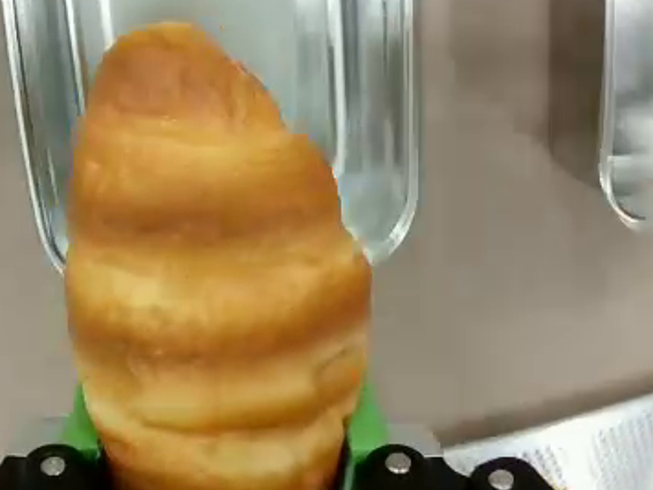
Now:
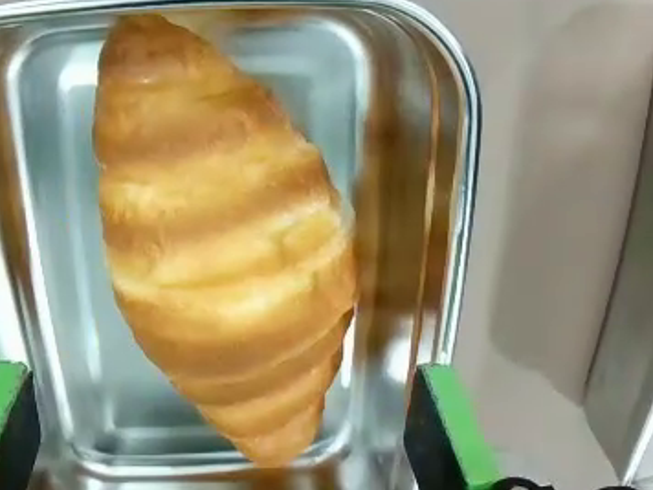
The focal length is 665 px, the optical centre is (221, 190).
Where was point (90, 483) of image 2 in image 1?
hidden
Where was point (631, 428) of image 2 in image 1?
[592, 117]
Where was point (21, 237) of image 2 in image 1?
out of view
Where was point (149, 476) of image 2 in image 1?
hidden
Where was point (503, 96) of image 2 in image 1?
out of view
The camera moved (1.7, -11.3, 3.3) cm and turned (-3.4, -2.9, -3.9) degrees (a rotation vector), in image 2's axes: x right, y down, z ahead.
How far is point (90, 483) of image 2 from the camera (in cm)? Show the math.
Same point in image 1: hidden, so can't triangulate
Depth by eye: about 22.7 cm
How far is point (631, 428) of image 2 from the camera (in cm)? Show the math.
Same point in image 1: (592, 117)
Lens distortion: too large to triangulate
Depth by eye: about 18.8 cm
